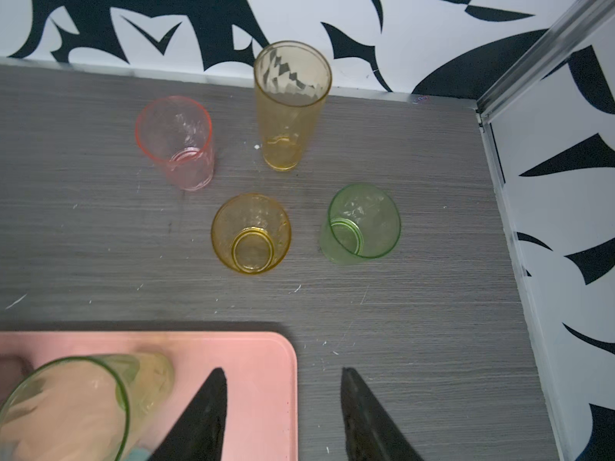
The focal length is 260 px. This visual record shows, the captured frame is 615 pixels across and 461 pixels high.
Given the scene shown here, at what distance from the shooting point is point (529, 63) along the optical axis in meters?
0.449

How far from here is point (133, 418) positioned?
0.534 ft

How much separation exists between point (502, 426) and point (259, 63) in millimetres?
509

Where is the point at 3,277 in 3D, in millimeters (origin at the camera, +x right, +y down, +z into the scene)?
(-374, 53, 284)

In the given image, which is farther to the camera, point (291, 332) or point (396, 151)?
point (396, 151)

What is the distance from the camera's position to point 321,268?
0.363 metres

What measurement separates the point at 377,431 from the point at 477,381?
38.6cm

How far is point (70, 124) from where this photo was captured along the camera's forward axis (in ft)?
1.159

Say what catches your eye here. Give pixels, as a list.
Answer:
- pink glass (175,139)
- tall amber glass (290,104)
- short green glass (361,223)
- short amber glass (250,233)

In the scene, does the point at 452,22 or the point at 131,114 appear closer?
the point at 131,114

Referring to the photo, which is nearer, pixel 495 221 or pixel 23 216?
pixel 23 216

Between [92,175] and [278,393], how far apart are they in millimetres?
372

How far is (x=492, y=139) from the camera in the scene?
533 millimetres

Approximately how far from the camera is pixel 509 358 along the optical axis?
375mm

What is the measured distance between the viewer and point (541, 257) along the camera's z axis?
1.476ft

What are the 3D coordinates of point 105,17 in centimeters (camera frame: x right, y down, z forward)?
(-29.3, -29.1, 35.0)

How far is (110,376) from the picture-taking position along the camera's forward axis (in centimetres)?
16.3

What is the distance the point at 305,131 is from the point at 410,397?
33.9 centimetres
